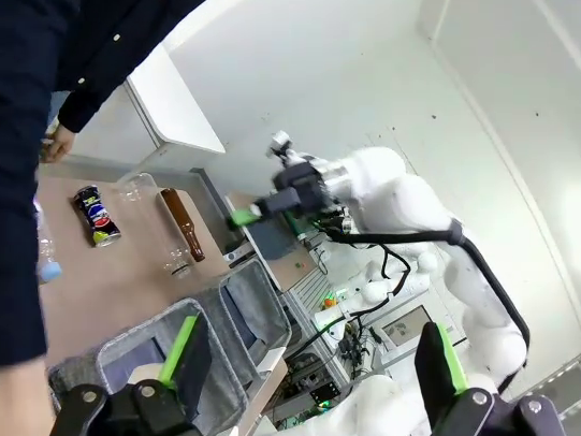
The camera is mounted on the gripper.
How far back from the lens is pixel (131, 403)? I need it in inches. About 3.4 inches.
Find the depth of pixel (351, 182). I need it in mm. About 699 millimeters.
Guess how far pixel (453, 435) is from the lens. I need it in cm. About 7.3 centimeters.
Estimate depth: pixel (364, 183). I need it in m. About 0.707 meters.
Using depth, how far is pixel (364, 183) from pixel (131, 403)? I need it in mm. About 655 millimeters.
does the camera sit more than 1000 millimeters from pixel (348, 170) No.
